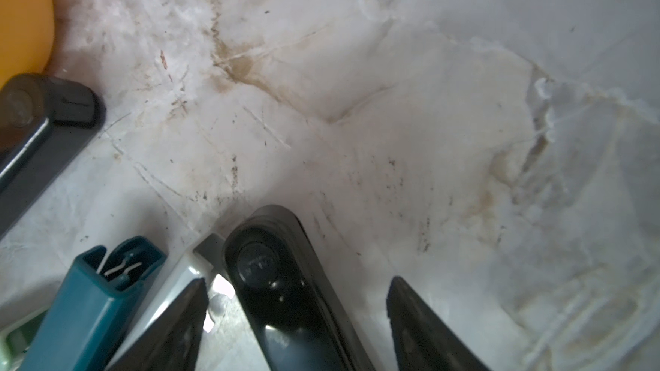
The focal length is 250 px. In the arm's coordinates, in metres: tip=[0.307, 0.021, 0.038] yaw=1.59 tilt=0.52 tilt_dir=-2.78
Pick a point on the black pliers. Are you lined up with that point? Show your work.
Black pliers: pixel (282, 295)
Where the gripper would land: (299, 292)
Error right in the image ≈ -0.005 m
Error up in the image ≈ 0.001 m
Image right, in the arm's axes = (cos(yaw), sin(yaw)) = (cos(1.59), sin(1.59)) = (-0.019, 1.000)
Image up, in the arm's axes = (-sin(yaw), cos(yaw)) = (-1.000, -0.019)
Move = error right × image right + error up × image up = -0.005 × (-0.019, 1.000) + 0.001 × (-1.000, -0.019) = (-0.001, -0.005) m
Goal = tip + move = (0.307, 0.021) + (-0.001, -0.005) = (0.306, 0.016) m
Distance to move = √((-0.001)² + (-0.005)²) = 0.005 m
Lined up (within 0.02 m)? 0.005 < 0.02, so yes
